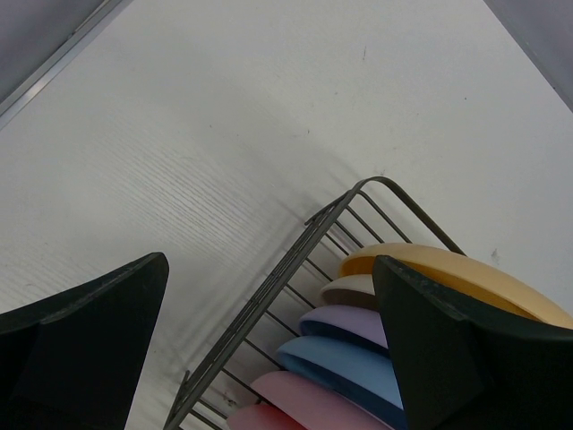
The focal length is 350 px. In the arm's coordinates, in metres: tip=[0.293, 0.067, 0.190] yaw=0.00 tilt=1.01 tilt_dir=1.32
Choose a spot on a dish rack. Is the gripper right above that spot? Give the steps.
Dish rack: at (327, 226)
Where the gripper would land: (205, 253)
Gap right in the picture: about 0.064 m
Gap up in the picture: about 0.020 m
Picture right, in the arm's axes = (cos(yaw), sin(yaw)) = (cos(0.00), sin(0.00)) = (1.000, 0.000)
Picture up, in the arm's axes = (-sin(yaw), cos(yaw)) = (0.000, 1.000)
Move = gap right * picture right + gap up * picture up = 0.064 * (1.000, 0.000) + 0.020 * (0.000, 1.000) = (0.064, 0.020) m
Target = tip + move = (0.293, 0.067) + (0.064, 0.020) = (0.357, 0.087) m
Distance to move = sqrt(0.064^2 + 0.020^2) = 0.067 m
Lined up (within 0.02 m)? 0.067 >= 0.02, so no
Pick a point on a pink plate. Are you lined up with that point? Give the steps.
Pink plate: at (315, 407)
Where the gripper would land: (205, 253)
Gap right in the picture: about 0.041 m
Gap up in the picture: about -0.084 m
Picture right, in the arm's axes = (cos(yaw), sin(yaw)) = (cos(0.00), sin(0.00)) = (1.000, 0.000)
Picture up, in the arm's axes = (-sin(yaw), cos(yaw)) = (0.000, 1.000)
Move = gap right * picture right + gap up * picture up = 0.041 * (1.000, 0.000) + (-0.084) * (0.000, 1.000) = (0.041, -0.084) m
Target = tip + move = (0.293, 0.067) + (0.041, -0.084) = (0.334, -0.017) m
Distance to move = sqrt(0.041^2 + (-0.084)^2) = 0.093 m
Lined up (within 0.02 m)? 0.093 >= 0.02, so no
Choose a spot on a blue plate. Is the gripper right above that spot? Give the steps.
Blue plate: at (356, 372)
Where the gripper would land: (205, 253)
Gap right in the picture: about 0.059 m
Gap up in the picture: about -0.063 m
Picture right, in the arm's axes = (cos(yaw), sin(yaw)) = (cos(0.00), sin(0.00)) = (1.000, 0.000)
Picture up, in the arm's axes = (-sin(yaw), cos(yaw)) = (0.000, 1.000)
Move = gap right * picture right + gap up * picture up = 0.059 * (1.000, 0.000) + (-0.063) * (0.000, 1.000) = (0.059, -0.063) m
Target = tip + move = (0.293, 0.067) + (0.059, -0.063) = (0.352, 0.004) m
Distance to move = sqrt(0.059^2 + (-0.063)^2) = 0.086 m
Lined up (within 0.02 m)? 0.086 >= 0.02, so no
